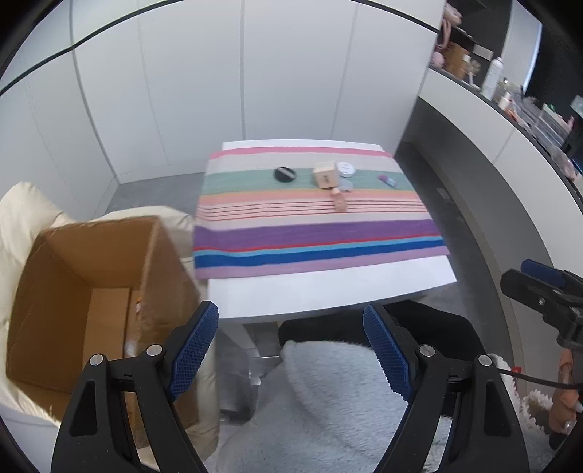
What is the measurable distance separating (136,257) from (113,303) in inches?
7.07

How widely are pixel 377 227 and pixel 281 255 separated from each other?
0.235 metres

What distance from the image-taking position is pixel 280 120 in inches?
39.41

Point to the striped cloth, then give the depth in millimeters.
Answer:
[313, 233], 461 millimeters

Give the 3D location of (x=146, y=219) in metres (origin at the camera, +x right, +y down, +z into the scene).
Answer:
(-0.183, -0.034, 0.243)

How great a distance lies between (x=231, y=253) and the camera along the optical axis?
1.366ft

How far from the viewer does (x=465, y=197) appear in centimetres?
120.3

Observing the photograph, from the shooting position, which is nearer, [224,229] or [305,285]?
[305,285]

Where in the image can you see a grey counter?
[492, 153]

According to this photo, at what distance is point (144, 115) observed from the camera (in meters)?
0.821

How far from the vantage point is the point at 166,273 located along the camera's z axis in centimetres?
25.0

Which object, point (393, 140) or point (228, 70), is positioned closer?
point (228, 70)

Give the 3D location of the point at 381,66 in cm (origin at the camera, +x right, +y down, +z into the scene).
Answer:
(43.3, -85.3, 74.0)

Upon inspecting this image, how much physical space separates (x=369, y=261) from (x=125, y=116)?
129.3 centimetres

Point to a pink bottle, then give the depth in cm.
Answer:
[339, 202], 50.2 cm

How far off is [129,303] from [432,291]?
2.184 feet

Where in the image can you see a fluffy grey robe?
(328,408)

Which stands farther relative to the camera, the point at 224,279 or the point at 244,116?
the point at 244,116

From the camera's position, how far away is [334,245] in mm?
448

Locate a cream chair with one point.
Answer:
(22, 215)

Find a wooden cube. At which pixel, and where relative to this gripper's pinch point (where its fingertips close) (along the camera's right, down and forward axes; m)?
(324, 177), offset (0.082, -0.195, 0.376)

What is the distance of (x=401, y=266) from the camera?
433 mm

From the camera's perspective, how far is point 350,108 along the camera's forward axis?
95.6 centimetres
